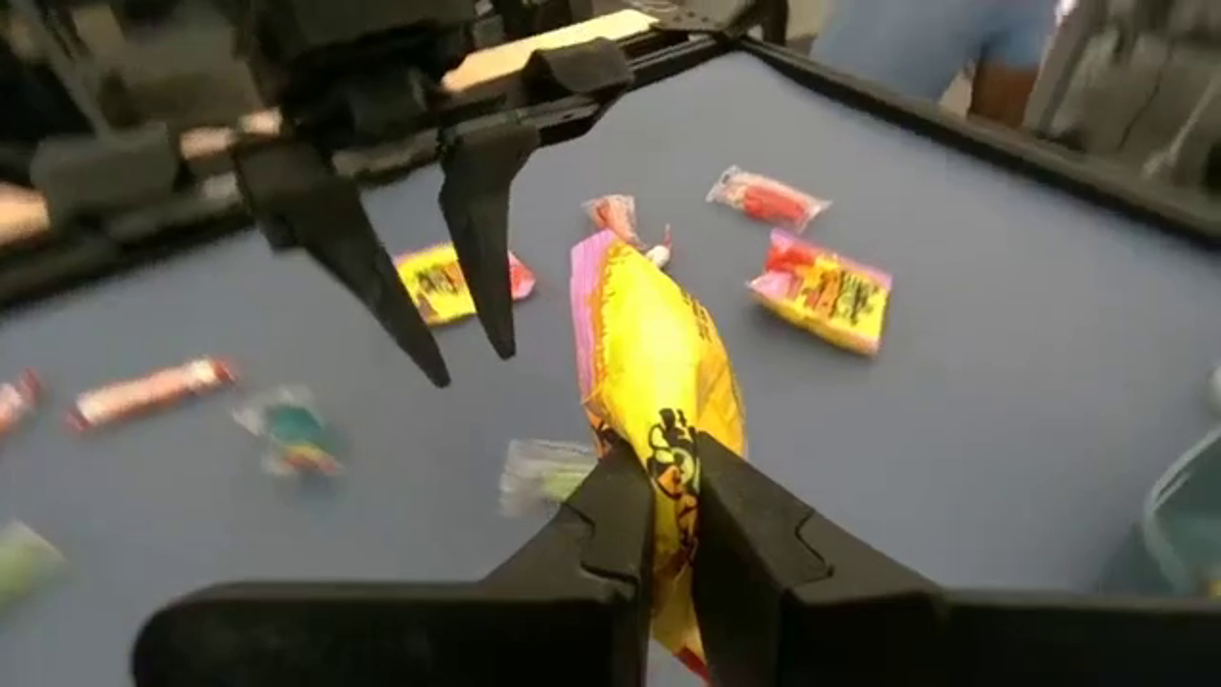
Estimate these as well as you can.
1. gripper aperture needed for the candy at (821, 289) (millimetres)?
69 mm
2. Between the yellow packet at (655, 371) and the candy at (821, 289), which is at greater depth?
the candy
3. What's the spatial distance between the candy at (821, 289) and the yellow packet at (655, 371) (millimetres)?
262 mm
